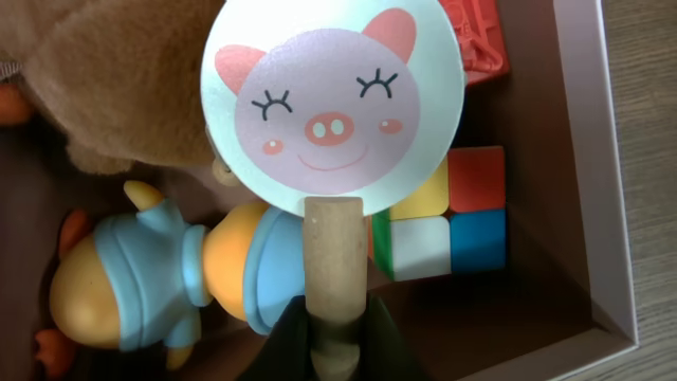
Query: What distance is there between the colour cube near (450, 212) and the brown plush near (106, 86)?
(a) 0.118 m
(b) 0.058 m
Result: a
Query: How far off is the brown plush near (106, 86) from whoever took this picture?
(a) 0.183 m
(b) 0.091 m
Result: b
Query: Estimate, in the real 3D scene, the distance from the red toy near (481, 38) to the pig-face paddle near (333, 101).
(a) 0.063 m
(b) 0.030 m
(c) 0.132 m
(d) 0.014 m
Result: a
Query: does the colour cube near (450, 212) exceed 0.3 m in distance from the camera
(a) Yes
(b) No
Result: b
Query: Between the point at (593, 229) and the pig-face paddle near (333, 101), which is at greater depth?
(a) the pig-face paddle near (333, 101)
(b) the point at (593, 229)
Result: b
Query: How far back from the lens is the red toy near (481, 38)?
(a) 0.033 m
(b) 0.187 m
(c) 0.104 m
(d) 0.059 m
Result: c
Query: Please tell me the depth of the point at (577, 225) as seen from the camera.
(a) 0.107 m
(b) 0.052 m
Result: a
